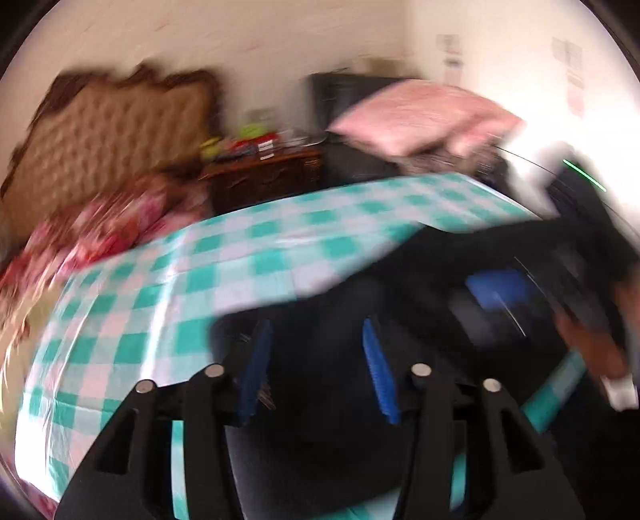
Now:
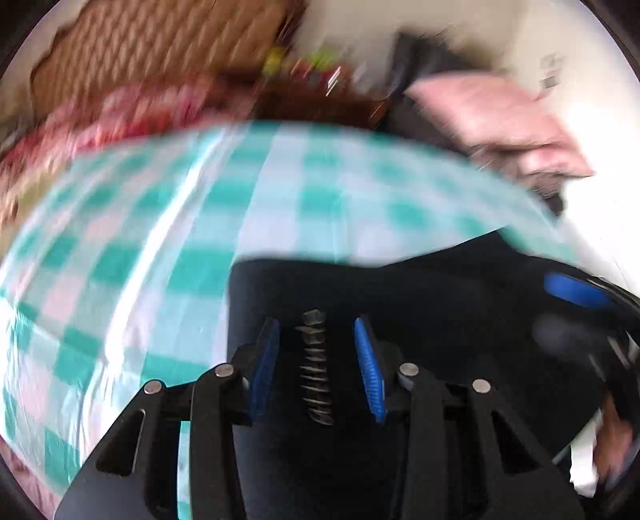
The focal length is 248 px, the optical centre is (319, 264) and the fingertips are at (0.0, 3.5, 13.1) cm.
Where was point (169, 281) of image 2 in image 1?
[175, 350]
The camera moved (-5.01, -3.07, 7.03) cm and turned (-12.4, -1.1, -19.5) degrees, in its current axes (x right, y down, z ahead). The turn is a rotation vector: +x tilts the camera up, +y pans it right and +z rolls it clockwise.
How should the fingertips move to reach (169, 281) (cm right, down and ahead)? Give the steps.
In image 1: (175, 350)
Lens distortion: too large to triangulate
Depth by eye ~ 19.4 cm
Right of the camera ~ -13.6 cm
Down from the camera ~ 1.6 cm
Offset = (right, down, depth) - fingertips = (-13.6, 1.6, 19.4) - (0.0, 3.5, 13.1) = (-13.6, -1.9, 6.3) cm
Would the fingertips close on that exact spot? no
